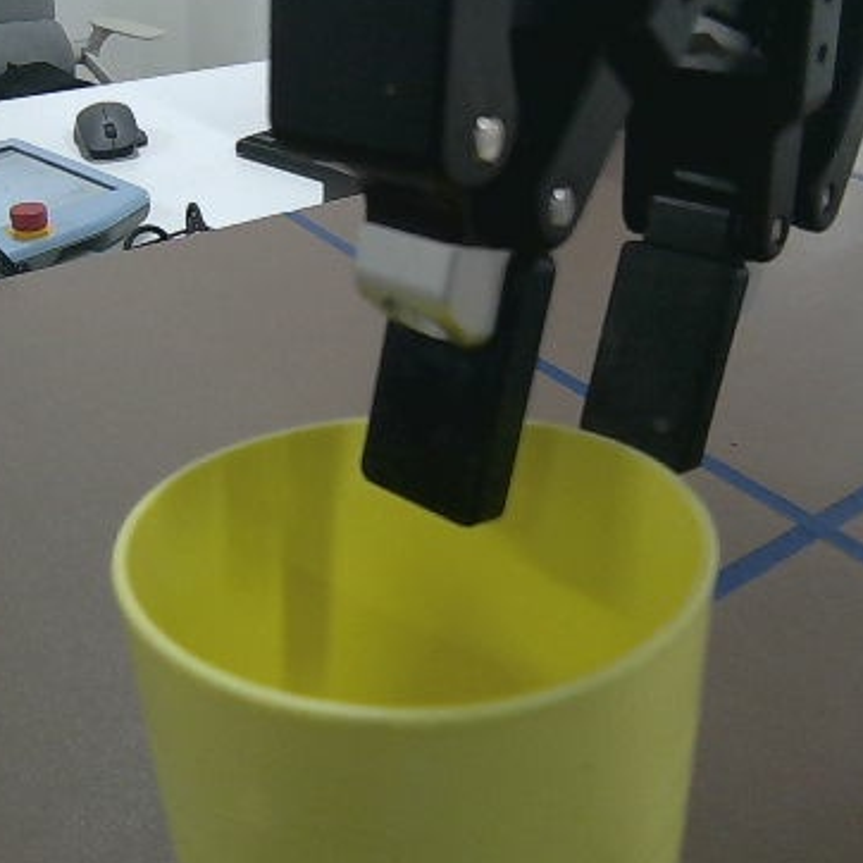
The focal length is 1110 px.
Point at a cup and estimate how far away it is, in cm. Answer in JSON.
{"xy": [411, 711], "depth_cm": 11.0}
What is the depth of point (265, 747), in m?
0.114
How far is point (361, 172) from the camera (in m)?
0.148
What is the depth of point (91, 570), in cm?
41.7
